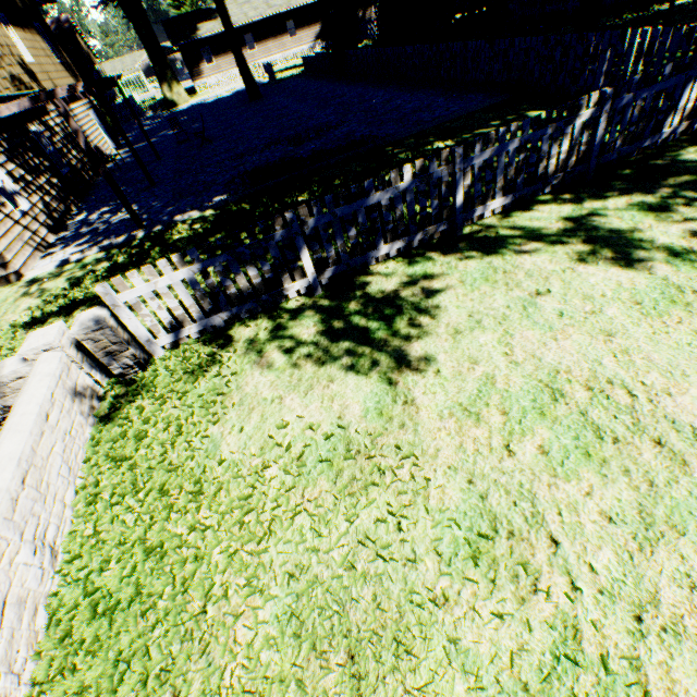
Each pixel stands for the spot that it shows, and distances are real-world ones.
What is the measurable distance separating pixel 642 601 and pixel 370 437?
215 cm

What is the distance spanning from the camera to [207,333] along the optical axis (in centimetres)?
522

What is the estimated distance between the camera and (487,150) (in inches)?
197

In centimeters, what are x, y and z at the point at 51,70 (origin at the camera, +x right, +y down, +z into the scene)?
(-1449, -1359, 1702)

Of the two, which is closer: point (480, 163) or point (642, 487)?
point (642, 487)

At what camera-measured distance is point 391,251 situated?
5496 mm

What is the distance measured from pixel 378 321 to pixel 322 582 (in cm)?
297

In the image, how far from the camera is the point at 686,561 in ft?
7.38

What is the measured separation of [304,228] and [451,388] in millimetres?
2877

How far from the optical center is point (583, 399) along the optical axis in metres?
3.19

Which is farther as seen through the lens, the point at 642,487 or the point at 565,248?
the point at 565,248

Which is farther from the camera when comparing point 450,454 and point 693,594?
point 450,454

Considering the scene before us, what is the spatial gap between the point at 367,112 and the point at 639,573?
50.7 ft

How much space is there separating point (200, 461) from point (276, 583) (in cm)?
156

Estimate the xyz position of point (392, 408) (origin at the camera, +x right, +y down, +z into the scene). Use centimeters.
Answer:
(46, 62, 360)

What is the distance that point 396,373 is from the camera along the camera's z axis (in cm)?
392

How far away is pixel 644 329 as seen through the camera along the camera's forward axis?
3574 millimetres

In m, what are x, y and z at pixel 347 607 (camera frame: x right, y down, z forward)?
(0.00, 1.85, 2.49)

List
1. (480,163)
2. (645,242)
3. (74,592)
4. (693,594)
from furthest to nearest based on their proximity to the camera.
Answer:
1. (480,163)
2. (645,242)
3. (74,592)
4. (693,594)

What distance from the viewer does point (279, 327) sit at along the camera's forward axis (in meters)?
4.98

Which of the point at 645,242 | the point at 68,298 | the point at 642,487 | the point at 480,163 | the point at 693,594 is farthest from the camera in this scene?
the point at 68,298

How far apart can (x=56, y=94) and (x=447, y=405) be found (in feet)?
33.6

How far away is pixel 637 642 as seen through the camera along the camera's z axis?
205 cm
